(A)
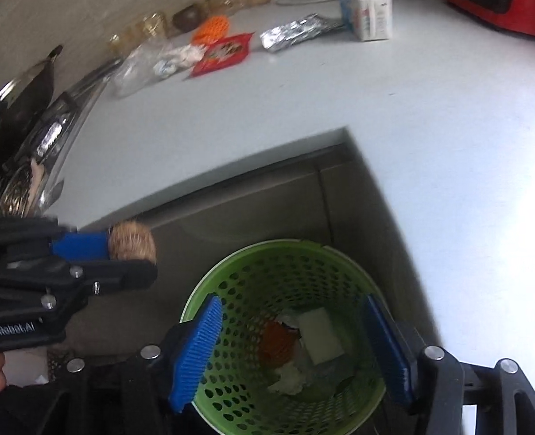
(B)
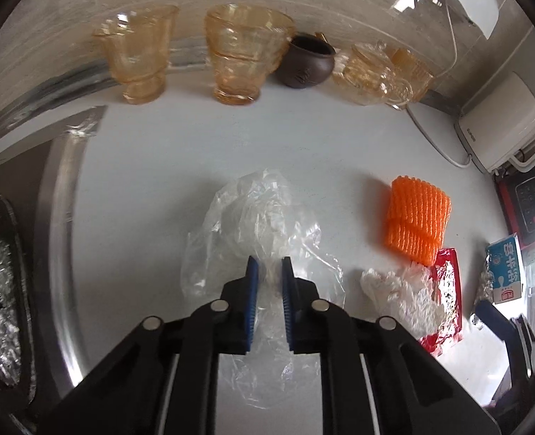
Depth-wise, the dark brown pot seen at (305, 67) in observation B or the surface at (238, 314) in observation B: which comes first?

The surface at (238, 314) in observation B.

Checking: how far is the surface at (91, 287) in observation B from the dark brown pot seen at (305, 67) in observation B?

27.1 centimetres.

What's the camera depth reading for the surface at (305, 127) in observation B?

19.8 centimetres.

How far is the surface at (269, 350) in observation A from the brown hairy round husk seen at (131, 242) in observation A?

43.5 centimetres.

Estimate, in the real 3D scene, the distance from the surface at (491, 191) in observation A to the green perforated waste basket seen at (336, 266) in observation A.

21.5 centimetres.

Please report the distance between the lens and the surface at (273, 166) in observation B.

17.3 centimetres.

